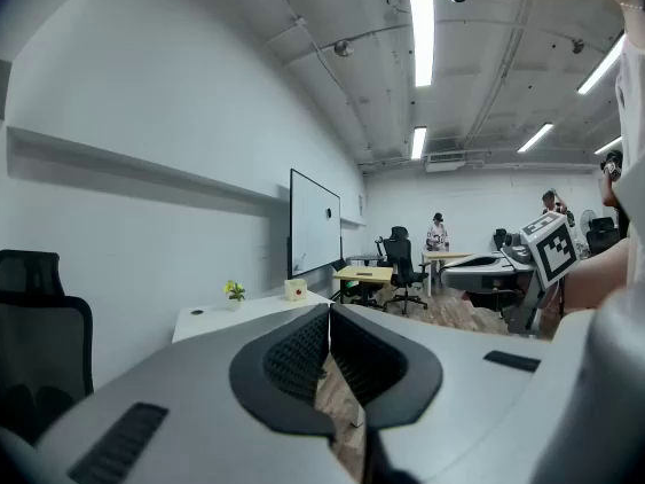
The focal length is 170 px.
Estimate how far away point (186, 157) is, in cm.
73.6
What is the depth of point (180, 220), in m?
0.827
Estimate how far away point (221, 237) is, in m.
1.088
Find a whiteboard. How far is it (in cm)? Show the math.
Pixel: (315, 223)
Edge pixels: (314, 269), (317, 182)
Apparent span = sqrt((317 - 314)^2 + (269 - 182)^2) = 87 px
Actual span ≈ 91.6 cm
Depth = focal length * actual span / apparent span = 170 * 91.6 / 87 = 179.0 cm
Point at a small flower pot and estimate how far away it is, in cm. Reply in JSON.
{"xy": [234, 291], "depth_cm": 77.1}
